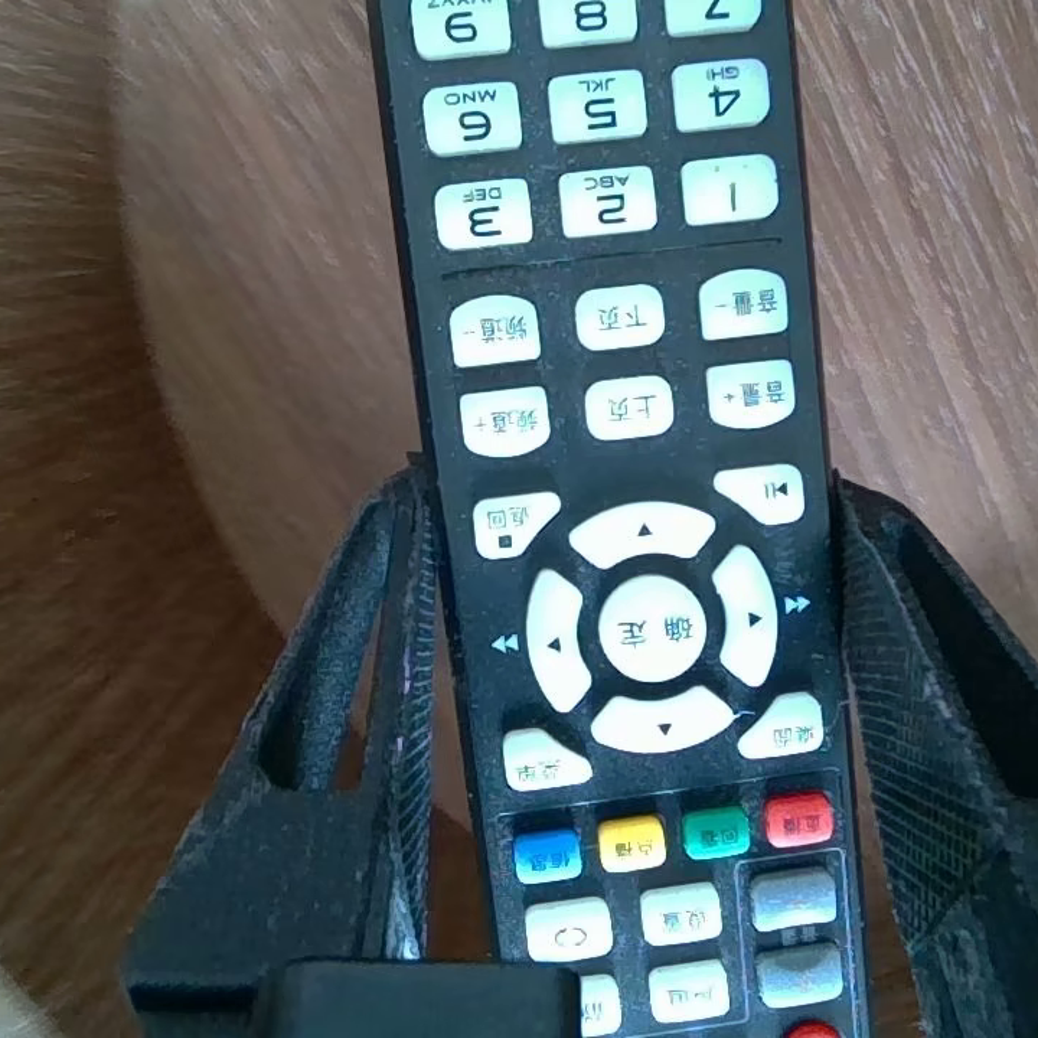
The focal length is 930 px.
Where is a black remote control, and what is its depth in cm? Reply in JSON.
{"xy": [622, 434], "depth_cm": 10.7}
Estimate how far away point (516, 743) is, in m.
0.112
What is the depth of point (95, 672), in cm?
14.6
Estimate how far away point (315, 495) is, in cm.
19.6
